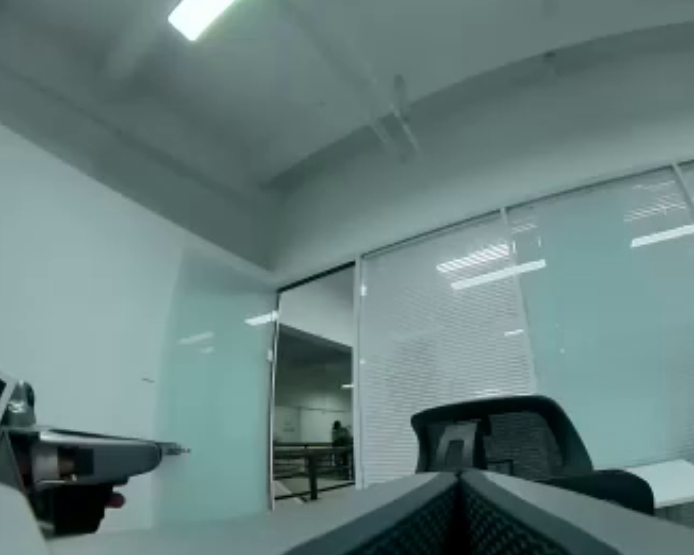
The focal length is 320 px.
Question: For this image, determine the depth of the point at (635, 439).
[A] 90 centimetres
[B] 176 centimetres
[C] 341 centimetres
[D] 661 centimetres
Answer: A

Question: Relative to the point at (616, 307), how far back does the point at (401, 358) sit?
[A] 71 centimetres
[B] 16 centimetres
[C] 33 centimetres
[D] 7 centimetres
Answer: A

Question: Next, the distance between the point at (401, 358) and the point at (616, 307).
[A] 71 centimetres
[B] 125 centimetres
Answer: B

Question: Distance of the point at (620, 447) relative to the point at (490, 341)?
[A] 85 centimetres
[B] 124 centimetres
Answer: A

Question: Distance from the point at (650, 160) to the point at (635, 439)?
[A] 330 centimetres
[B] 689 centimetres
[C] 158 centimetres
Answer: C

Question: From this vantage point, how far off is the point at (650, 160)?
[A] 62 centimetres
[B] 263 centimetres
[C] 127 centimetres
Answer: C

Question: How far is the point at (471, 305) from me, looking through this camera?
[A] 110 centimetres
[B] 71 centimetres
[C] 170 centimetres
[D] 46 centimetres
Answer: C

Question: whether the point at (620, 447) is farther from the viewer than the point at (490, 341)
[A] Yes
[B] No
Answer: B

